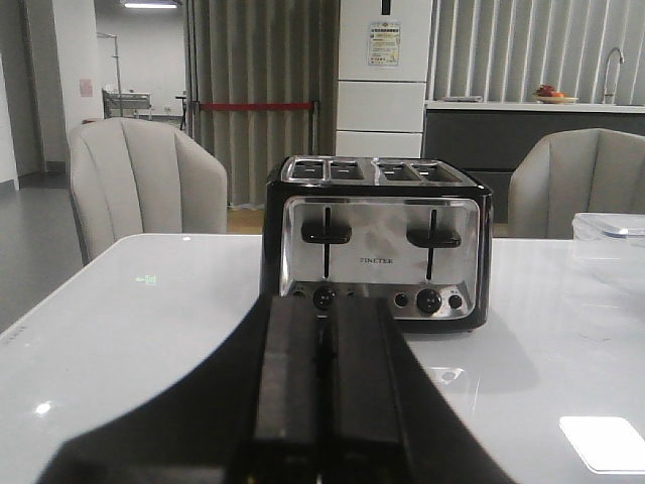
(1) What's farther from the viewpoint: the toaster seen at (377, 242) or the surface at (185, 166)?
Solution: surface at (185, 166)
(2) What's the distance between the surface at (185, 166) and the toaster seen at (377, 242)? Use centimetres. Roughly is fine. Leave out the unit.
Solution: 126
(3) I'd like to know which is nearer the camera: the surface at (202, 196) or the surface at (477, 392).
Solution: surface at (477, 392)
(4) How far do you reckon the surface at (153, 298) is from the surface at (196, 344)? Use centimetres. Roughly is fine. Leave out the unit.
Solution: 14
